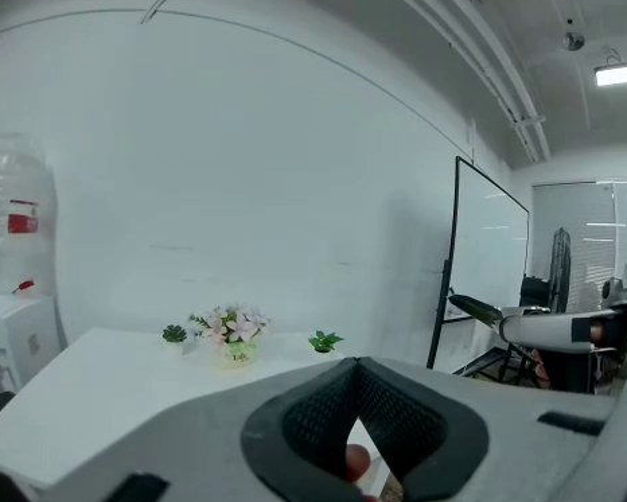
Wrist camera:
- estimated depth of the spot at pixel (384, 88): 1080mm
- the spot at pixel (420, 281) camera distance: 1223mm
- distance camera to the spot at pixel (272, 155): 844mm
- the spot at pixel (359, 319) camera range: 1036mm
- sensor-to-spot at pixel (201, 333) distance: 524mm
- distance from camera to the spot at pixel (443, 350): 1403mm
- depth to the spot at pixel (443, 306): 863mm
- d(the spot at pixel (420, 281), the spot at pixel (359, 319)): 529mm
